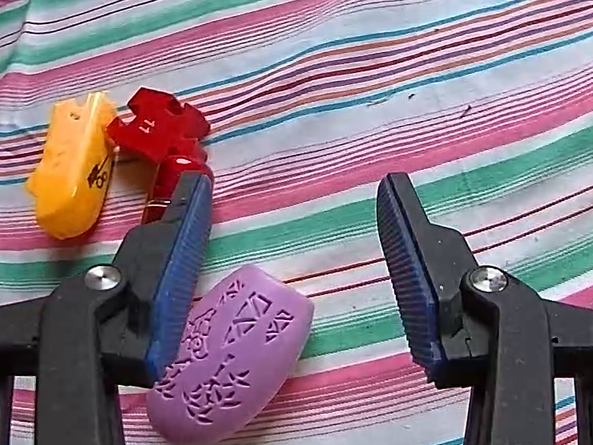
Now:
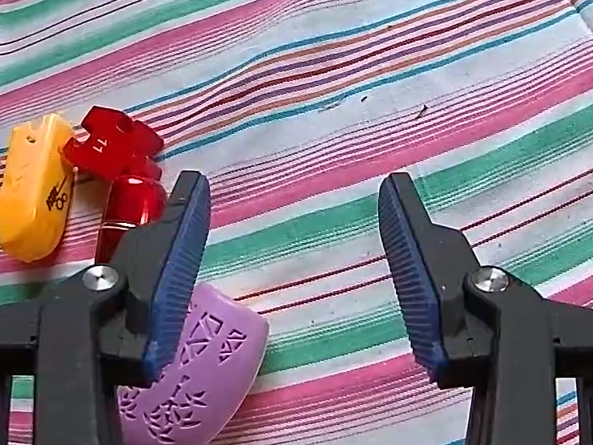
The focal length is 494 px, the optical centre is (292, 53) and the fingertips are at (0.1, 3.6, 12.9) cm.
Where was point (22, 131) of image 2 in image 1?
[65, 107]
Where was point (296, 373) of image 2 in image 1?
[336, 358]
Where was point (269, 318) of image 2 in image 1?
[314, 301]
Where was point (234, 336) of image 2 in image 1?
[282, 316]
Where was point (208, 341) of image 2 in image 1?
[256, 320]
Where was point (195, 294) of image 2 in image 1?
[231, 280]
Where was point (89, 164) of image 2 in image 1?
[135, 144]
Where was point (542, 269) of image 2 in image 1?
[573, 264]
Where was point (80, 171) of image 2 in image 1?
[122, 152]
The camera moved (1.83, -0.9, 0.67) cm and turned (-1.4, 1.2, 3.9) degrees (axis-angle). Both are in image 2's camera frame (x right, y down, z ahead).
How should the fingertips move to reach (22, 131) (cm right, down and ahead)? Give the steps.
Match in image 1: (65, 107)
Lens distortion: too large to triangulate
Estimated depth ≈ 21.1 cm
Right of the camera ≈ -13.1 cm
Down from the camera ≈ 3.7 cm
From the fingertips = (right, down, depth) - fingertips = (-13.1, 3.7, 21.1) - (0.1, 3.6, 12.9) = (-13.2, 0.1, 8.2) cm
Between the fingers? no
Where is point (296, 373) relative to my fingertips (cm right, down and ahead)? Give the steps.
Match in image 1: (336, 358)
Lens distortion: too large to triangulate
Estimated depth ≈ 14.9 cm
Right of the camera ≈ 0.1 cm
Down from the camera ≈ 11.3 cm
From the fingertips = (right, down, depth) - fingertips = (0.1, 11.3, 14.9) - (0.1, 3.6, 12.9) = (0.0, 7.7, 2.0) cm
Between the fingers? no
